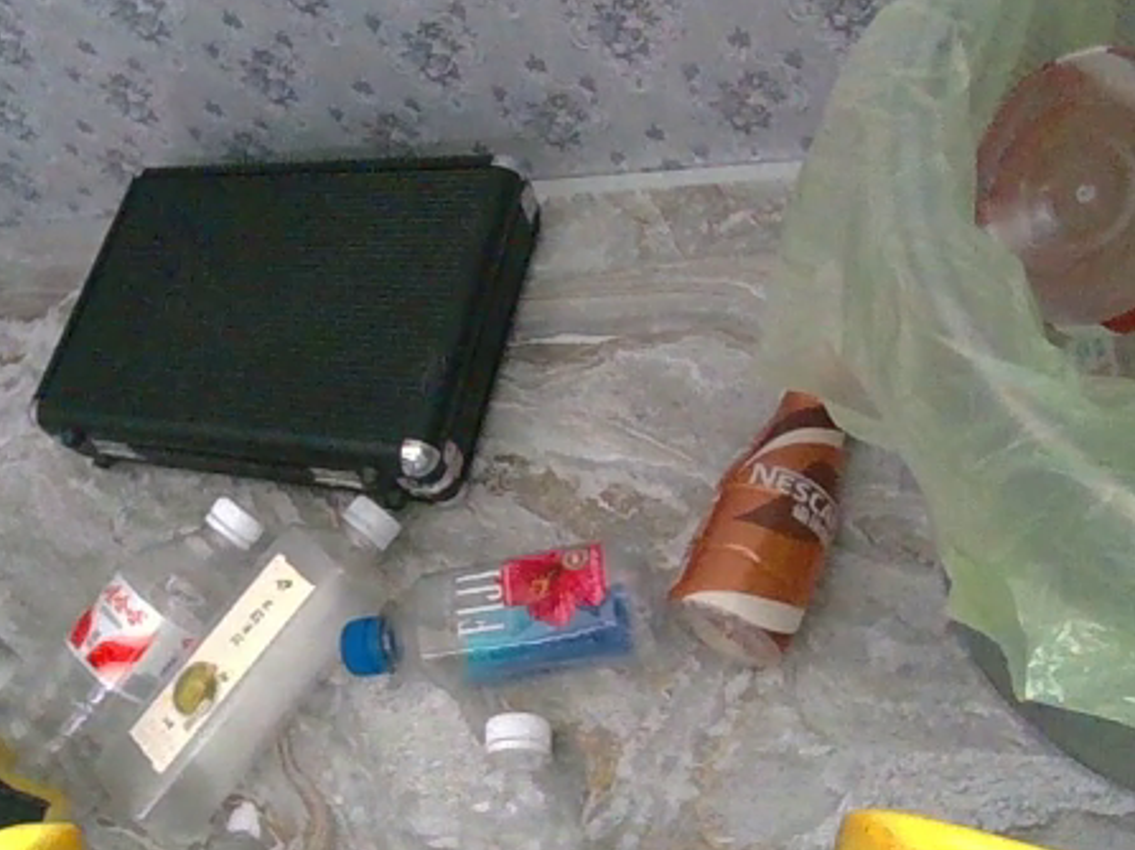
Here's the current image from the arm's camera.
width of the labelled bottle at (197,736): 63 millimeters
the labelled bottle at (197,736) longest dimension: 203 millimeters
